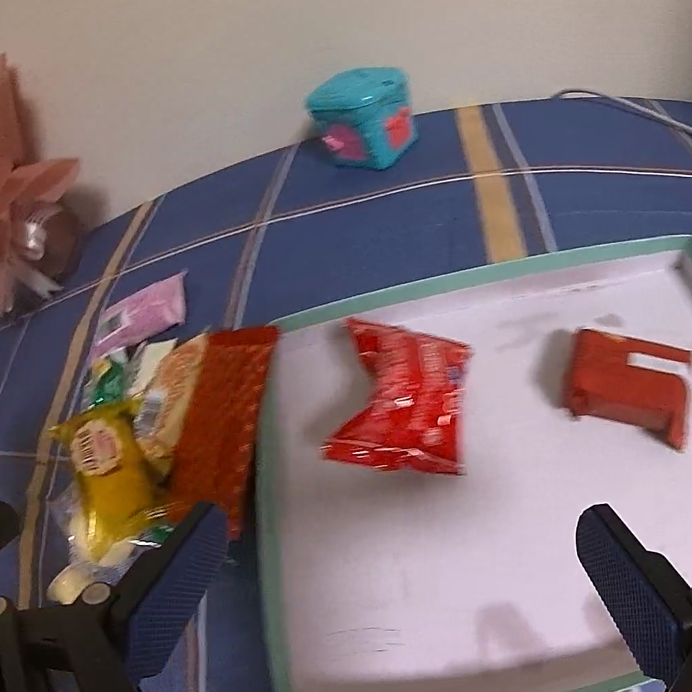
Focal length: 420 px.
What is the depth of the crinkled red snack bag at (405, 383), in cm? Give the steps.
Physical size ≈ 7.1 cm
Edges: (388, 470), (416, 332)
Size in pixels = √((416 - 388)² + (470 - 332)²) = 141 px
Distance = focal length × physical size / size in pixels = 420 × 7.1 / 141 = 21.1 cm
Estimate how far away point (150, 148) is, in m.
0.42
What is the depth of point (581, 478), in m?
0.20
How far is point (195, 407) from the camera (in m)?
0.23
